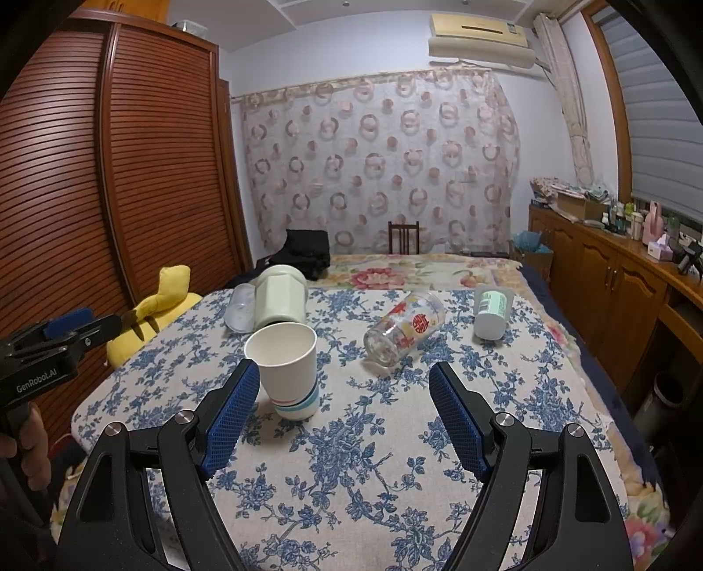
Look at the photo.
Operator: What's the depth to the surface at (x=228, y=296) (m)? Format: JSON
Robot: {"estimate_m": 0.6}
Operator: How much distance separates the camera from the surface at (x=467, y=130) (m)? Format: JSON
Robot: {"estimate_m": 1.6}
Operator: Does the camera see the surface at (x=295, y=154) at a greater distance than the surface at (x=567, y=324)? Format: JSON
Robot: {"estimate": true}
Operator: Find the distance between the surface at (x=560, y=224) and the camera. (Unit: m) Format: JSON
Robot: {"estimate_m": 1.3}
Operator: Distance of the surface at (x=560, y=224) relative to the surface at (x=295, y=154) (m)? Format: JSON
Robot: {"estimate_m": 2.1}
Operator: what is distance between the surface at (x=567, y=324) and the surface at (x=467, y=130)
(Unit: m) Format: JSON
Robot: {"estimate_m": 1.6}
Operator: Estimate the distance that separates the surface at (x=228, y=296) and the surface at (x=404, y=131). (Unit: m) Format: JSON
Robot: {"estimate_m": 1.9}
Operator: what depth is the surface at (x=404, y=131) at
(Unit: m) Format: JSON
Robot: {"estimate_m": 1.8}
